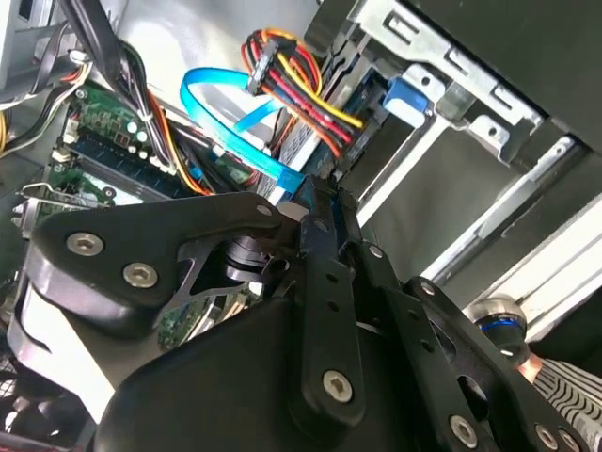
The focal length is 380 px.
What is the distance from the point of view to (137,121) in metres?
0.290

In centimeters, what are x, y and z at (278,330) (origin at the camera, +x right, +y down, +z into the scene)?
(-0.4, 2.2, 7.8)

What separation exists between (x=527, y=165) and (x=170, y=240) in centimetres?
13.5

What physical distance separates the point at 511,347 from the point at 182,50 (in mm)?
412

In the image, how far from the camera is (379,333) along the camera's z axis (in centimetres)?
9.2

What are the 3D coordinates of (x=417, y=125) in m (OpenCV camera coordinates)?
(0.046, -0.038, 0.144)

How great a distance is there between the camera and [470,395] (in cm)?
9.8

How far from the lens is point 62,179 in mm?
316

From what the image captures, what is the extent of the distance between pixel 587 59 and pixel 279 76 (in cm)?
10.5

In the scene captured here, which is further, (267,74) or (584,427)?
(584,427)

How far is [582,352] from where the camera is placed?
681mm

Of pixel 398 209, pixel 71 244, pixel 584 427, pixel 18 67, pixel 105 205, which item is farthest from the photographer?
pixel 584 427

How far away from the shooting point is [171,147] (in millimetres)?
246

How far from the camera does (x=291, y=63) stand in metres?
0.146

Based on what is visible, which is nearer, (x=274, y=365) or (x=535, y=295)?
(x=274, y=365)

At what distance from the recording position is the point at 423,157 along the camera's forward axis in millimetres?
276

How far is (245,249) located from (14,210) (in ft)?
0.960

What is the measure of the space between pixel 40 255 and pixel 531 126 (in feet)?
0.519

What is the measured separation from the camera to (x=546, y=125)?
137 millimetres

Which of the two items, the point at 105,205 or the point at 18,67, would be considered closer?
the point at 18,67

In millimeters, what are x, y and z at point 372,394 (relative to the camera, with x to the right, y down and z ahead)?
(14, 34, 73)

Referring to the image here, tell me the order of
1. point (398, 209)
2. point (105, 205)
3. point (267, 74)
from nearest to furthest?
point (267, 74), point (398, 209), point (105, 205)

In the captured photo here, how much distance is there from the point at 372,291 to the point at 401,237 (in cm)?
16.0
